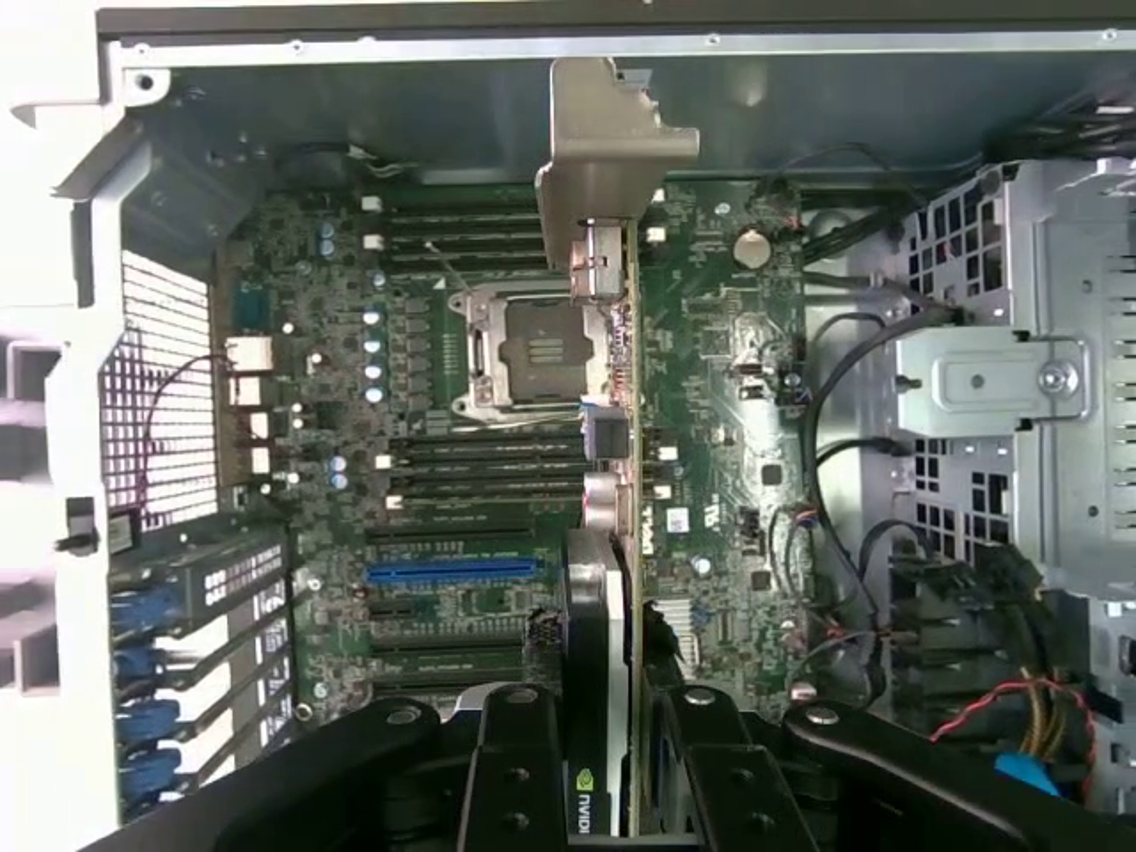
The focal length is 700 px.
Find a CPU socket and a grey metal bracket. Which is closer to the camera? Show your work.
CPU socket: at (535, 345), depth ≈ 37.6 cm
Grey metal bracket: at (968, 382), depth ≈ 30.5 cm
Compare the depths: 30.5 < 37.6
Answer: grey metal bracket
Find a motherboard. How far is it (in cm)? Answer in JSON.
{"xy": [432, 394], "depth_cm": 37.7}
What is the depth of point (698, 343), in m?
0.38
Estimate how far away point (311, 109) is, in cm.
27.2
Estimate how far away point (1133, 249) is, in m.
0.31
